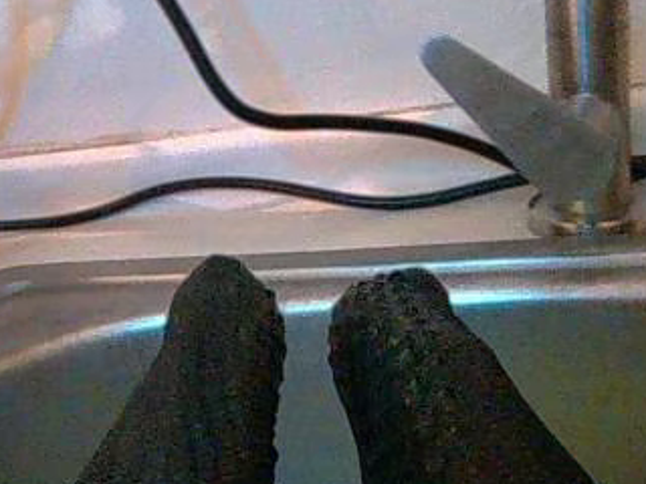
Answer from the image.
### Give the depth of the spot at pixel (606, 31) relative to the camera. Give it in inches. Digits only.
11.1

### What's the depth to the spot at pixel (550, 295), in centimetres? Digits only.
27.7

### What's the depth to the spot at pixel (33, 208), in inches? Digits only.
16.5

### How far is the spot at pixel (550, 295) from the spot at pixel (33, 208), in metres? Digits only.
0.273

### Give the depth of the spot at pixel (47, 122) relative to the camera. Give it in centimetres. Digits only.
41.6

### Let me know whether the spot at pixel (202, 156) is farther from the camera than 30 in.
No.

